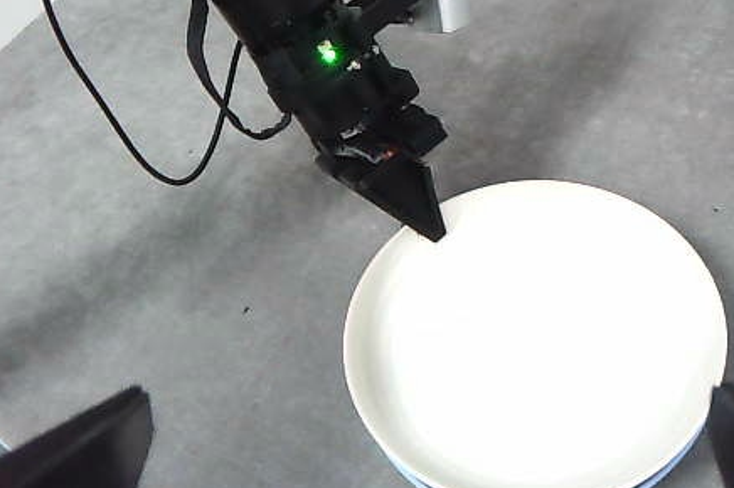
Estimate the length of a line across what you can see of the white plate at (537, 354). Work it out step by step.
Physical span ≈ 20.5 cm
Opposite edges: (344, 347), (724, 347)
Span in the image = 724 - 344 = 380 px
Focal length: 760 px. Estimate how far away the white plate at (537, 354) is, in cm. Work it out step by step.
Distance = focal length × physical span / span in the image = 760 × 20.5 / 380 = 41.0 cm
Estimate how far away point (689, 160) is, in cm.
49.5
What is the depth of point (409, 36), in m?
0.645
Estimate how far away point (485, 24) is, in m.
0.629
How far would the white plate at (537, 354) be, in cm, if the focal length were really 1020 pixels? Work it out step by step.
Distance = focal length × physical span / span in the image = 1020 × 20.5 / 380 = 55.0 cm
